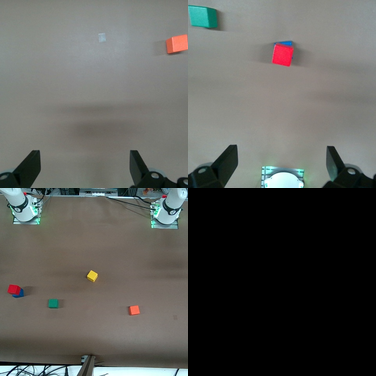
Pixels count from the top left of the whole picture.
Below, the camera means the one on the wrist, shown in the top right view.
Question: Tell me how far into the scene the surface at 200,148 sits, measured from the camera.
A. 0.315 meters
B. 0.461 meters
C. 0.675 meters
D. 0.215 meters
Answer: C

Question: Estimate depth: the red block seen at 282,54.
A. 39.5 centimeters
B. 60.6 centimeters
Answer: A

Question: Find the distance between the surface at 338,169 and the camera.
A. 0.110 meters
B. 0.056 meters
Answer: A

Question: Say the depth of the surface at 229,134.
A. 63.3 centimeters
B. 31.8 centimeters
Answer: A

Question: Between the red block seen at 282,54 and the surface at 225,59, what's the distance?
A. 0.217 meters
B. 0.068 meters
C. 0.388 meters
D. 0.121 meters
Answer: A

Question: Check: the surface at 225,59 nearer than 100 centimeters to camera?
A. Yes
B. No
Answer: A

